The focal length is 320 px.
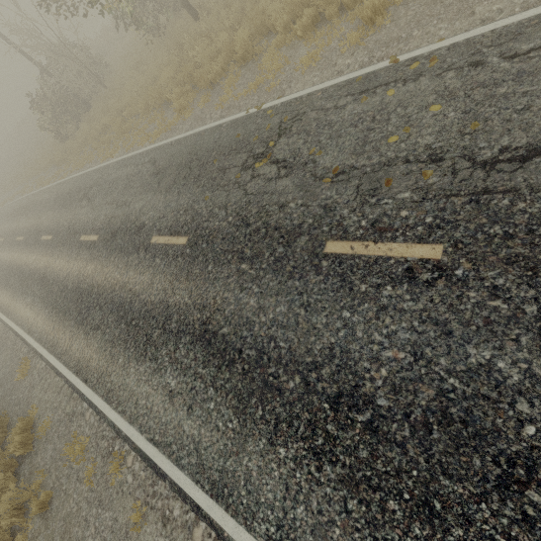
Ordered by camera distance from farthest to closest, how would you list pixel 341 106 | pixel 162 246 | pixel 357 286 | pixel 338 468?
pixel 162 246, pixel 341 106, pixel 357 286, pixel 338 468

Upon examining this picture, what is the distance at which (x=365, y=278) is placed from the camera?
12.9 feet

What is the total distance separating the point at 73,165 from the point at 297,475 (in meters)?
19.2

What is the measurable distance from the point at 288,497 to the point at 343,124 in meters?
5.39

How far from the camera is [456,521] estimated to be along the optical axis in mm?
2687

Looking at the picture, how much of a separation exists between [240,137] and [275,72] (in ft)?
7.30

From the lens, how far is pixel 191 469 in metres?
4.59

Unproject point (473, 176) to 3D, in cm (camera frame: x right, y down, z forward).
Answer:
(235, -110, 358)

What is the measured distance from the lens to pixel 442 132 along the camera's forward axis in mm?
4055

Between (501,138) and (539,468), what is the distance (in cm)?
327

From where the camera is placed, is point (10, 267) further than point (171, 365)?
Yes

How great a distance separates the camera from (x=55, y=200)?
15958mm

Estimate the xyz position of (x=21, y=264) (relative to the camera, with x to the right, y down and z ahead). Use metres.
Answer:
(-11.47, -0.32, 14.73)

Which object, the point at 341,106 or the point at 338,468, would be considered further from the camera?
the point at 341,106

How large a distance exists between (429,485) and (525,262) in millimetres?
2208

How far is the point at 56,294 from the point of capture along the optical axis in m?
10.4

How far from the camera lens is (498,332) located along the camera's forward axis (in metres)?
2.91

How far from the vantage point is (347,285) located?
404cm

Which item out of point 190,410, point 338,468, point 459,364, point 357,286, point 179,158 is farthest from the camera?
point 179,158

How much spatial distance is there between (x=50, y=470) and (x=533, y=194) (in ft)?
31.9

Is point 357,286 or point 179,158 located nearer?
point 357,286
